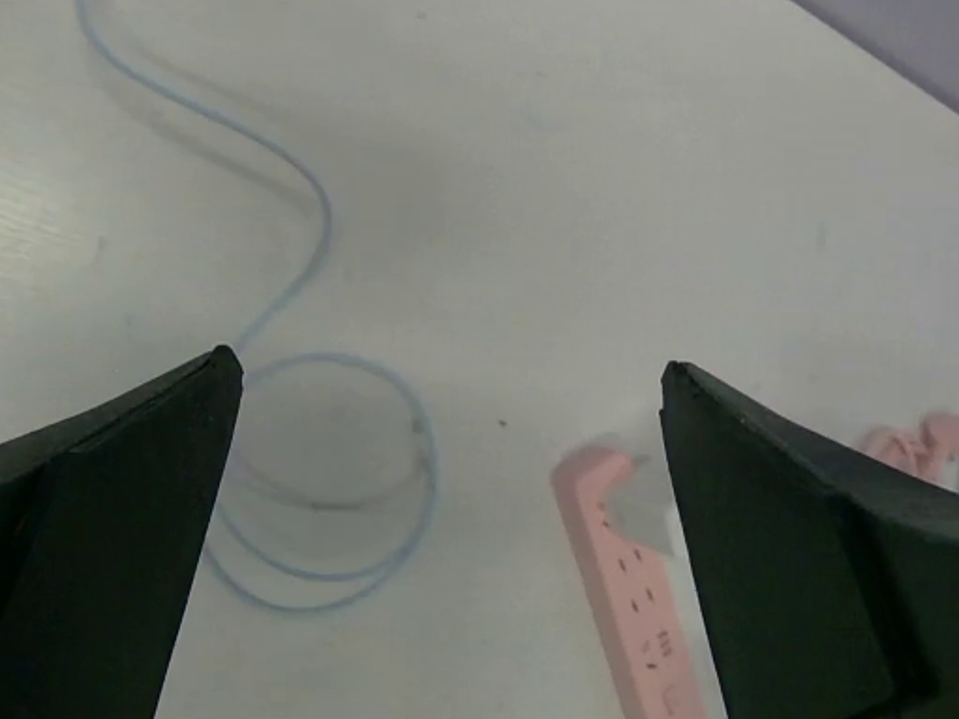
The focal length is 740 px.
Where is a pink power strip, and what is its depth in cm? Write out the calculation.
Location: (624, 573)
Edges: (591, 606), (666, 583)
Span in the image = sqrt((666 - 591)^2 + (606 - 583)^2) = 78 px
Actual span: about 4.9 cm
Distance from the camera = focal length * actual span / span in the image = 740 * 4.9 / 78 = 46.5 cm
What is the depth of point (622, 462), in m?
0.438
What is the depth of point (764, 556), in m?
0.095
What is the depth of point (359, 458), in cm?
38.7
